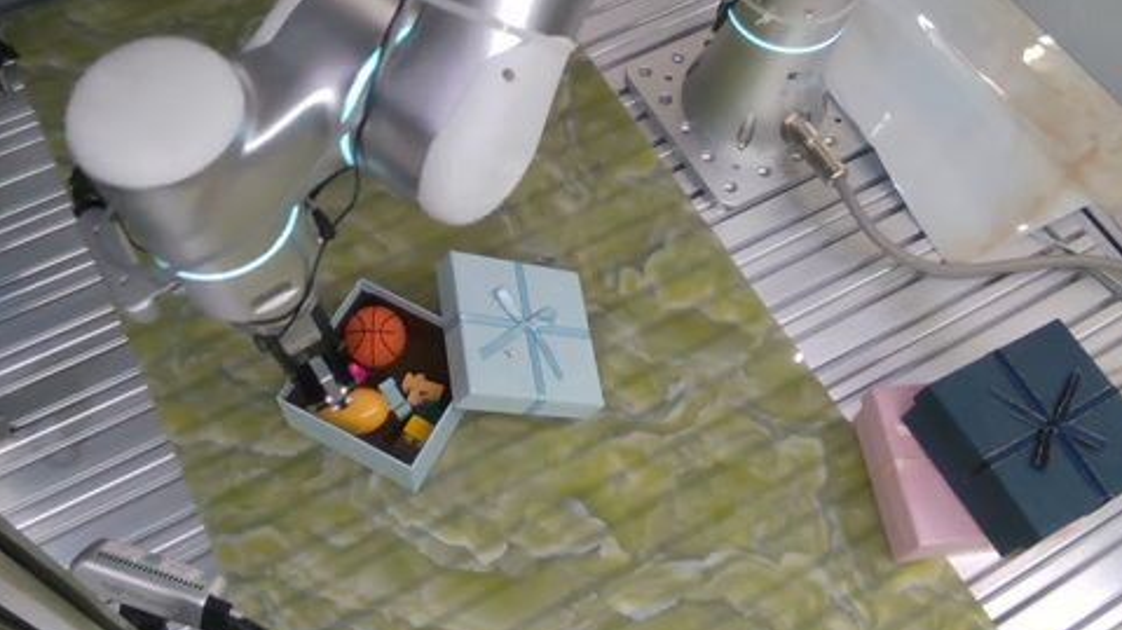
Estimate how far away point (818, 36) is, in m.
1.068
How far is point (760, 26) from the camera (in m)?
1.070
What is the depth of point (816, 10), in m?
1.032
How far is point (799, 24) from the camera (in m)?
1.049
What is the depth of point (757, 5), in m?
1.052
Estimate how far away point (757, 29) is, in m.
1.074
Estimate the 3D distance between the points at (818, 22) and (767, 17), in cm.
4.9
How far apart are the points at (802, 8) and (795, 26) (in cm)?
2.6
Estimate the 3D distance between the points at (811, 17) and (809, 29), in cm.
1.7
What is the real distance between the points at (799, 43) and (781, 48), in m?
0.019
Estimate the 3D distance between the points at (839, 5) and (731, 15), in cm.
11.1
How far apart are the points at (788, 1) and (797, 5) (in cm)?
1.0
